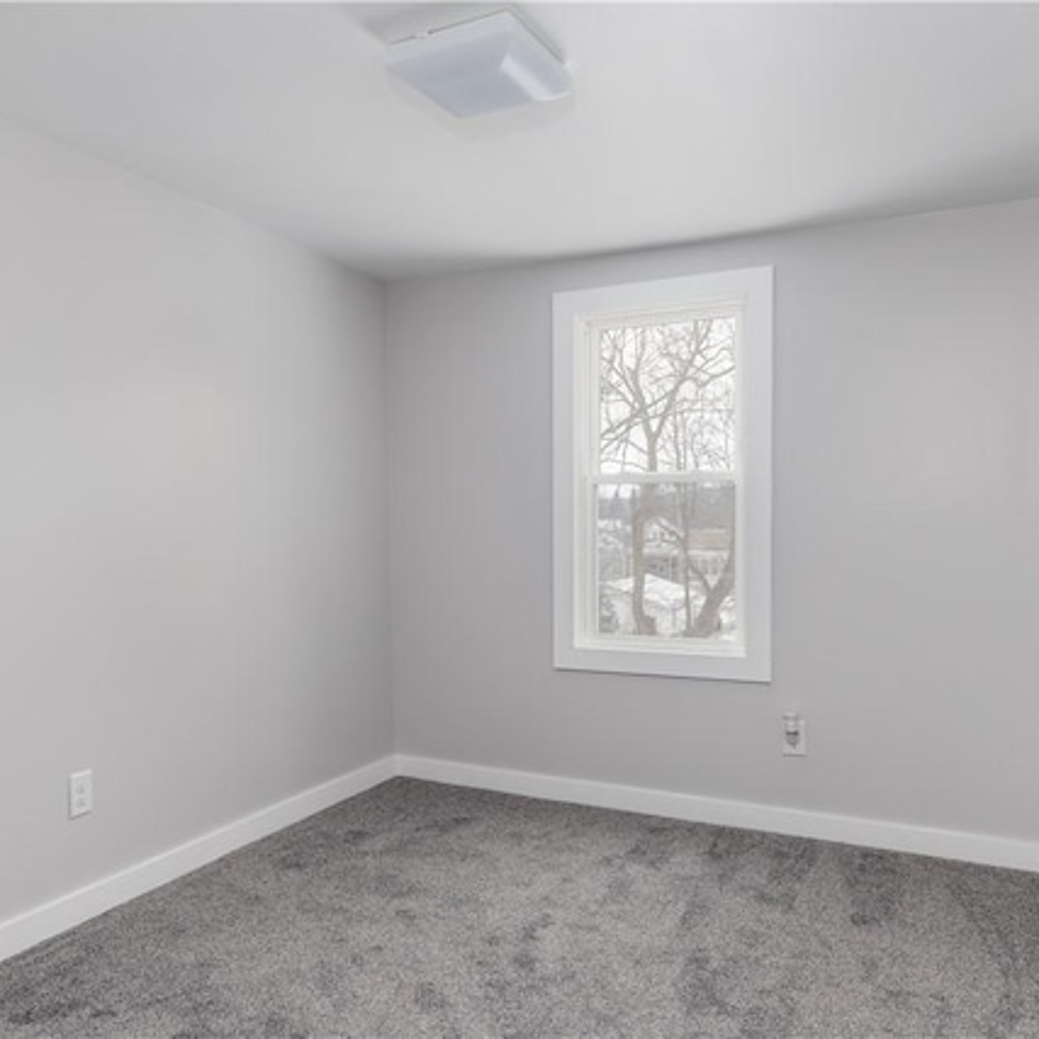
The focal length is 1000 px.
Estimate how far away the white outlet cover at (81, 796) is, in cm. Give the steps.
Endpoints: (80, 770), (81, 817)
Actual span ≈ 14.0 cm
Apparent span = √((81 − 80)² + (817 − 770)²) = 47 px
Depth = focal length × actual span / apparent span = 1000 × 14.0 / 47 = 297.9 cm
